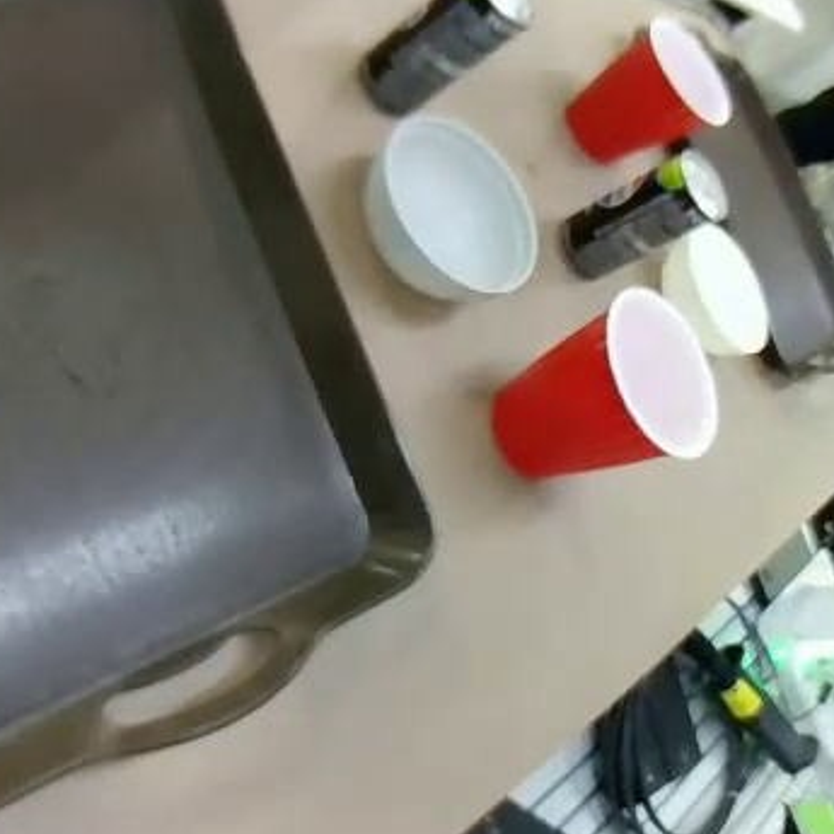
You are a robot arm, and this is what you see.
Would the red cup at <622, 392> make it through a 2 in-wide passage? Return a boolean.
false
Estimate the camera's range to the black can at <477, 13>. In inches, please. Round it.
Roughly 17 in from the viewpoint.
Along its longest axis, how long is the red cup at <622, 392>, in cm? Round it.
Probably 13 cm.
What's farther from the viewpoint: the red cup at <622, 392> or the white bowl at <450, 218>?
I think the white bowl.
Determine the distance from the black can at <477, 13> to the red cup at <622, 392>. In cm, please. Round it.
23 cm or so.
